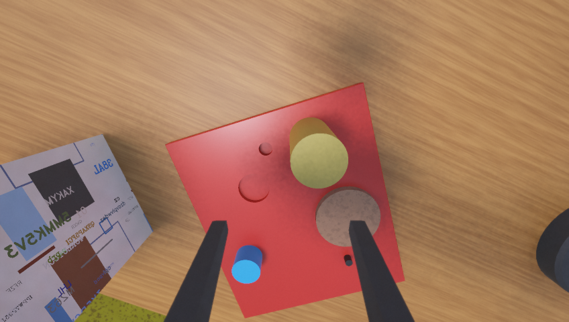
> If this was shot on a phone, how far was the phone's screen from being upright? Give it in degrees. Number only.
72
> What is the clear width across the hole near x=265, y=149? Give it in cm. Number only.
1
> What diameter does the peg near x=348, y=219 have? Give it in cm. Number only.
5
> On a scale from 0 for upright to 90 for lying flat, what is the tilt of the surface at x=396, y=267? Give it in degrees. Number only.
90
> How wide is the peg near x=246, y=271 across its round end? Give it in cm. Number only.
2
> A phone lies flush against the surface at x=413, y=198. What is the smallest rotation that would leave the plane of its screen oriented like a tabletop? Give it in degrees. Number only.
0
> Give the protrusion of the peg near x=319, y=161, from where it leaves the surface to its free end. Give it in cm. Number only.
6
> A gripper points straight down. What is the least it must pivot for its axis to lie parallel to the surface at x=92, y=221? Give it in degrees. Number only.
0
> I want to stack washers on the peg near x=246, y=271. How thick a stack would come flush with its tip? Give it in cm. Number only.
2
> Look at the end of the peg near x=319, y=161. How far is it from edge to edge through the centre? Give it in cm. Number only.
3
